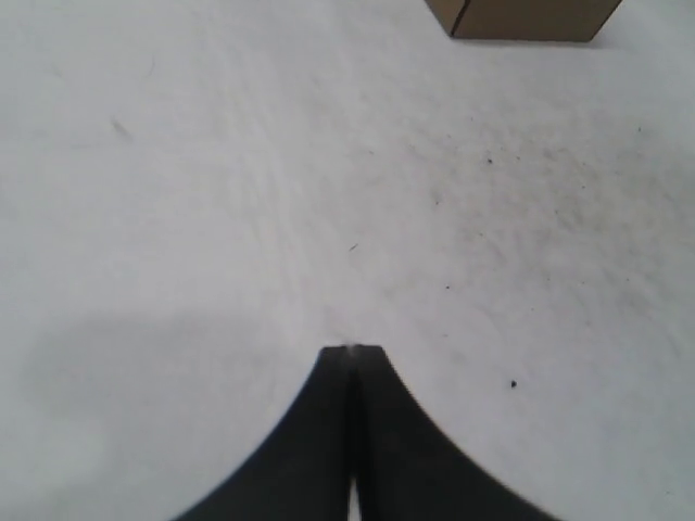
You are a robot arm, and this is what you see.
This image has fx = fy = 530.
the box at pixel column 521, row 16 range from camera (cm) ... 40
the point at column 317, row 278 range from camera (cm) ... 24
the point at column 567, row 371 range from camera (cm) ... 25
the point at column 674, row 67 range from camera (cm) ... 50
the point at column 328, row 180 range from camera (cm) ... 28
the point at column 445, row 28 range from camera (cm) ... 40
